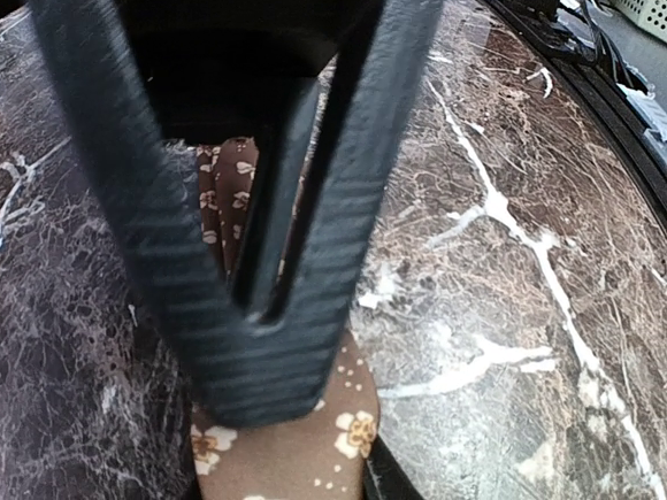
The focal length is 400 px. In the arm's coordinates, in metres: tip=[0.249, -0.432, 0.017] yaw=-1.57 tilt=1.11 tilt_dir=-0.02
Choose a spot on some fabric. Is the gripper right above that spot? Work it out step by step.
Fabric: pixel (306, 459)
Going straight down, the gripper lands at: (299, 435)
Offset right in the image ≈ -0.001 m
Offset up in the image ≈ -0.010 m
Image right, in the arm's axes = (cos(yaw), sin(yaw)) = (cos(-1.57), sin(-1.57)) = (0.001, -1.000)
Image up, in the arm's axes = (-sin(yaw), cos(yaw)) = (1.000, 0.001)
Move = offset right × image right + offset up × image up = -0.001 × (0.001, -1.000) + (-0.010) × (1.000, 0.001) = (-0.010, 0.001) m
New position = tip + move = (0.249, -0.432) + (-0.010, 0.001) = (0.239, -0.431) m
Distance to move = √((-0.010)² + 0.001²) = 0.010 m
Lined up (within 0.02 m)? 0.010 < 0.02, so yes
